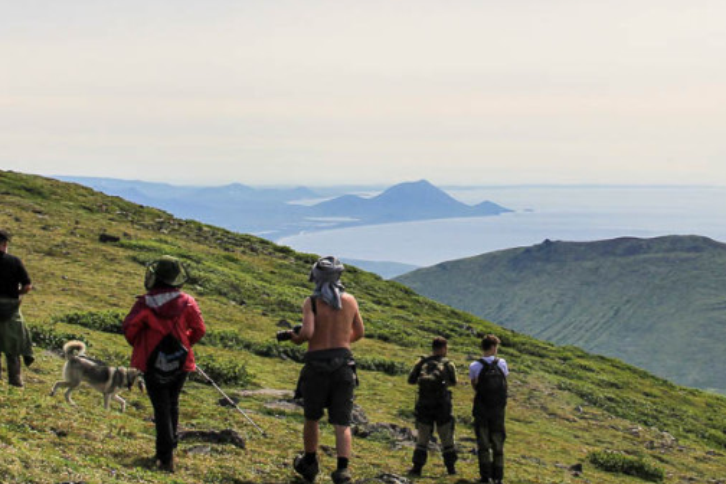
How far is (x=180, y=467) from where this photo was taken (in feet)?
59.9

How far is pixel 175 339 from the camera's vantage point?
1686 centimetres

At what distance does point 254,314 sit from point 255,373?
614 inches

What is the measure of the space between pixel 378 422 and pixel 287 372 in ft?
24.4

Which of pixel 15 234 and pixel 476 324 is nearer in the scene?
pixel 15 234

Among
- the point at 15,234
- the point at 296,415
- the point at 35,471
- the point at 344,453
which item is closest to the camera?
the point at 35,471

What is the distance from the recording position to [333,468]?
21418 millimetres

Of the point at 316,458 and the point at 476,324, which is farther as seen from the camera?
the point at 476,324

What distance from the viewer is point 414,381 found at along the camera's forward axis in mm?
22951

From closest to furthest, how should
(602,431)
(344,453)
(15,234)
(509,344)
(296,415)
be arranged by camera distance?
(344,453) < (296,415) < (602,431) < (15,234) < (509,344)

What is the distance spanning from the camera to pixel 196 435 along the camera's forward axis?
848 inches

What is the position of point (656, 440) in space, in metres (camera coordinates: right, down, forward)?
(13.79, 9.33, 45.46)

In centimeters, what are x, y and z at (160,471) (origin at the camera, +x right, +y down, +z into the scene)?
(-341, 391, 1758)

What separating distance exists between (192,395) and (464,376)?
2235cm

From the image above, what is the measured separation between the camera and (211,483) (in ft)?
57.8

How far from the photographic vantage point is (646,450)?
4134 cm

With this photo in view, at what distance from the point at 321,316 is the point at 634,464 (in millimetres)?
20457

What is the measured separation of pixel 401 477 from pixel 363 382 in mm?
16497

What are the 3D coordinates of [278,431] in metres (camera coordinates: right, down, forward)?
(-2.01, 4.65, 24.88)

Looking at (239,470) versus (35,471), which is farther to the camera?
(239,470)

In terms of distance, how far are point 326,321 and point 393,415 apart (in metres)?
16.0

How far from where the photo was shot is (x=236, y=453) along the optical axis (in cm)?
2075

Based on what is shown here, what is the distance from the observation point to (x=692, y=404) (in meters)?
68.5
